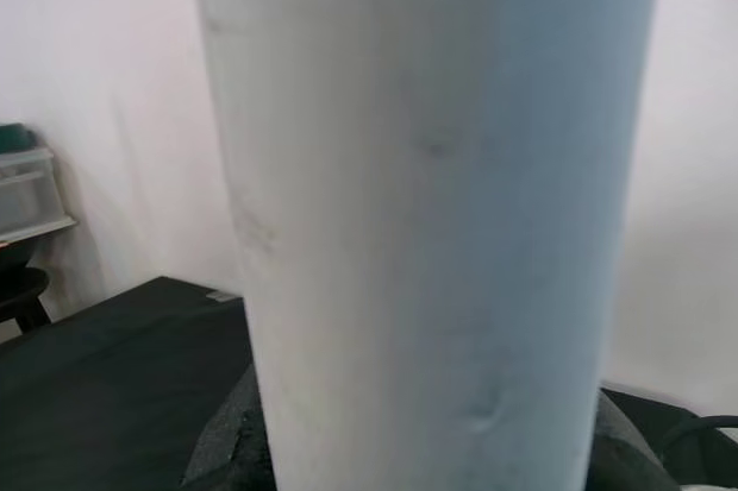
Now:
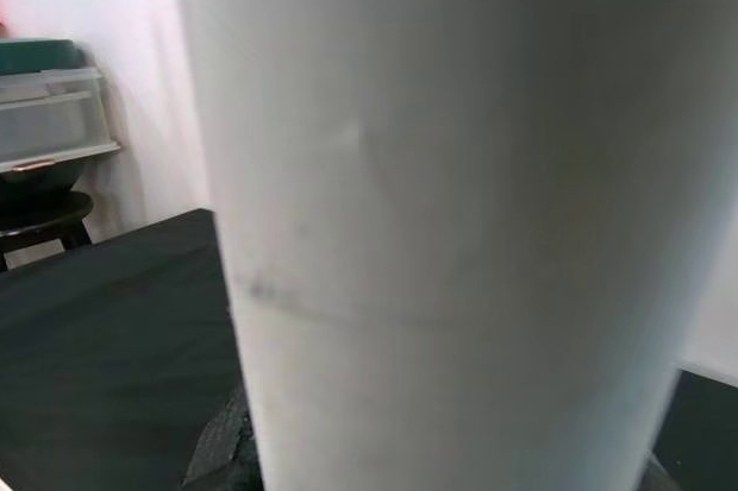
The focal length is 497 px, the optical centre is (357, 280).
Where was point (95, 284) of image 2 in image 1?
[56, 364]
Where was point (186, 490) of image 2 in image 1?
on the gripper
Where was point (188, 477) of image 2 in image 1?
on the gripper
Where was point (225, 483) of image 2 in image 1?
on the gripper
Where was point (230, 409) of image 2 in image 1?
on the gripper
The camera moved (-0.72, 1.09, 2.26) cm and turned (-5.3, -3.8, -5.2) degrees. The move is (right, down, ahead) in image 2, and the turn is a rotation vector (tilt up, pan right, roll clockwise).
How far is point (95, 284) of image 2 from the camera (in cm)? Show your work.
Match in image 1: (56, 364)
Lens distortion: small
Without the rotation = (56, 364) rotated by (5.3, 3.8, 5.2) degrees = (98, 290)
Shift in y = 290 - 284 = 6 px, too small to triangulate
Estimated depth ≈ 80.3 cm
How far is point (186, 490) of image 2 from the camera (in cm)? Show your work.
Match in image 1: it moves with the camera, so can't triangulate
Estimated depth ≈ 6.8 cm
